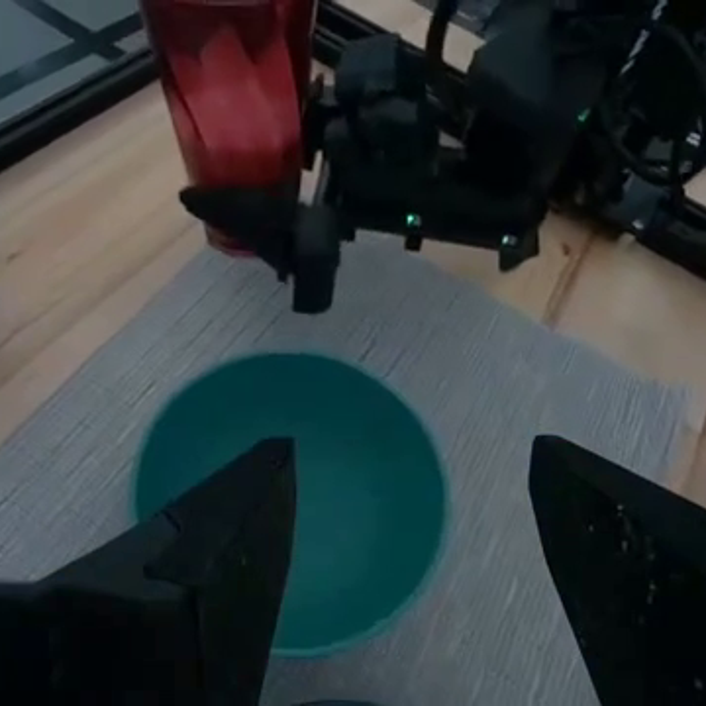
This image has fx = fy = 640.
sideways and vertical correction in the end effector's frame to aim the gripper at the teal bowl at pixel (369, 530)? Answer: Left 0.9 cm; down 15.3 cm
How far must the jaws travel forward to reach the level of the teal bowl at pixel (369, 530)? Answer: About 20.1 cm
